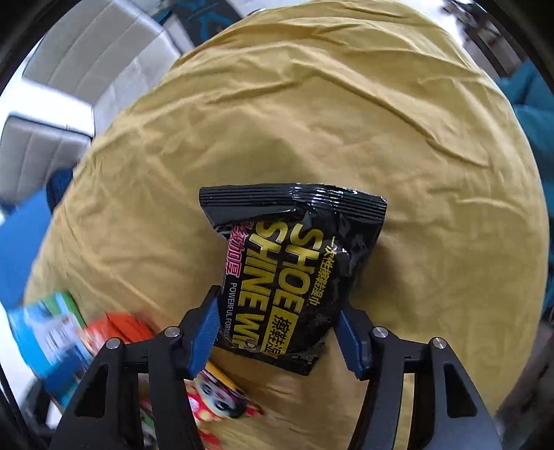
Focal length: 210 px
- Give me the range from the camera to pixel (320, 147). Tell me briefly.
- Measured from the camera, pixel (320, 147) is 10.1 cm away.
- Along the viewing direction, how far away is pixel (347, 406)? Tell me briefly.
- The estimated depth of pixel (347, 406) from the camera is 12.2 cm.
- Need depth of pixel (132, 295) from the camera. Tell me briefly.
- Pixel (132, 295) sits 14.1 cm from the camera.
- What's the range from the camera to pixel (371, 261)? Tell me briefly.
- Pixel (371, 261) lies at roughly 10.6 cm from the camera.
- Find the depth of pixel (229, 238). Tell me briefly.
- The estimated depth of pixel (229, 238) from the camera is 9.5 cm.
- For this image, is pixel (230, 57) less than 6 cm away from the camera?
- No
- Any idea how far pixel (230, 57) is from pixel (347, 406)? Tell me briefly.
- Measured point to point, pixel (230, 57) and pixel (347, 406) are 26.9 cm apart.
